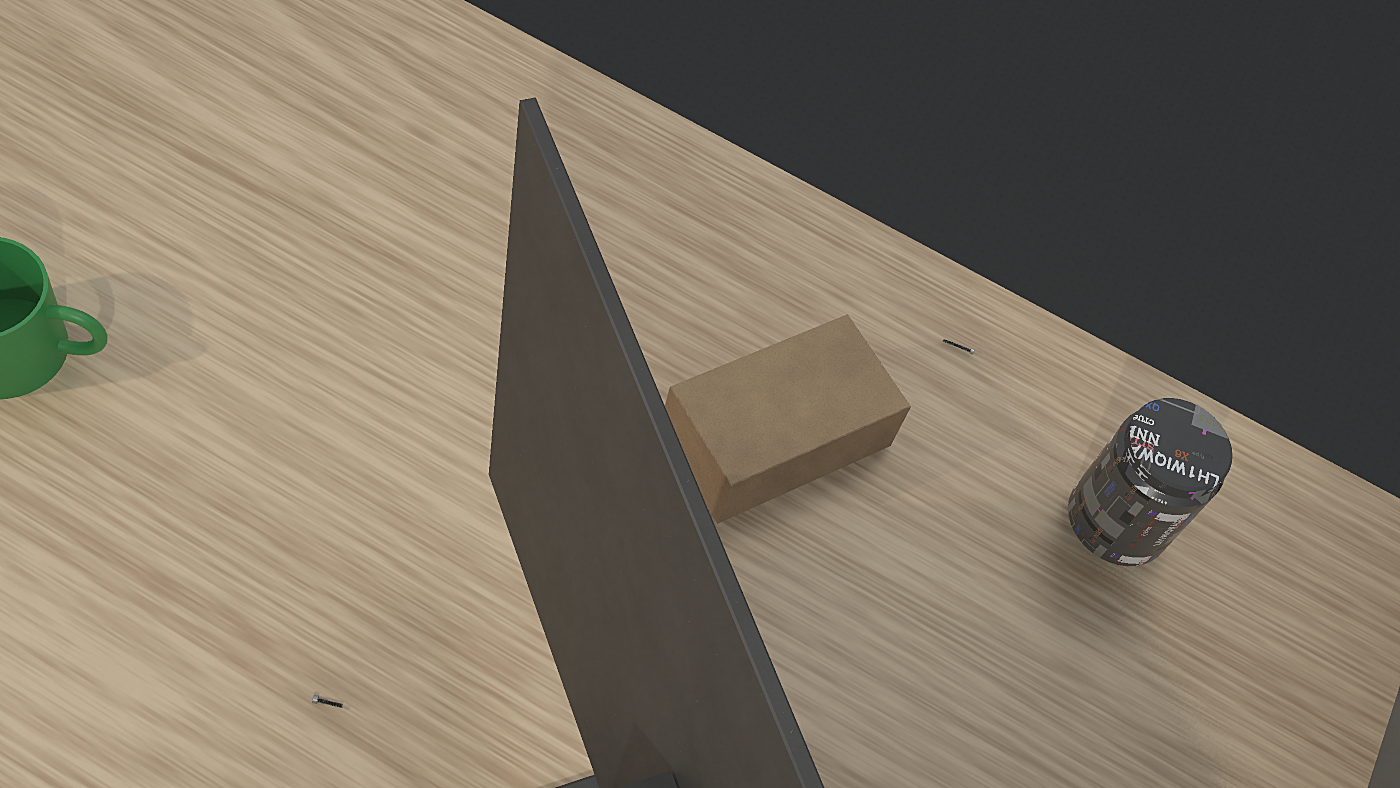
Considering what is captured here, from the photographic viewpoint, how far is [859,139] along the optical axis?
8.122 feet

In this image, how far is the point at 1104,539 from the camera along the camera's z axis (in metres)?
1.183

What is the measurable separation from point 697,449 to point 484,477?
157 mm

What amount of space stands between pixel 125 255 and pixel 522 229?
0.533 meters

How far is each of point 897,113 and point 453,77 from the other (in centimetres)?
128.3

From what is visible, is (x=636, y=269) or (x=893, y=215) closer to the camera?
(x=636, y=269)

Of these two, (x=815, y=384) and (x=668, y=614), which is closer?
(x=668, y=614)

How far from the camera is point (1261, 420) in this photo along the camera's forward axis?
2.317m

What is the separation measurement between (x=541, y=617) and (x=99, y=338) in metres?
0.383

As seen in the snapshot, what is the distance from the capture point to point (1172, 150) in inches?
100.94

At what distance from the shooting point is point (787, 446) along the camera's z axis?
1146 millimetres

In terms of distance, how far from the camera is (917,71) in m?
2.568

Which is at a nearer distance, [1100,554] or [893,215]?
[1100,554]

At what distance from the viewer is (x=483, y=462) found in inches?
46.14

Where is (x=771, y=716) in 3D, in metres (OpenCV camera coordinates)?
(0.028, 0.124, 0.618)

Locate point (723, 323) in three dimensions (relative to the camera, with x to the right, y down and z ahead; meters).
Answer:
(0.019, -0.056, 1.267)

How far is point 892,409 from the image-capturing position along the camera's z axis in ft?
3.857
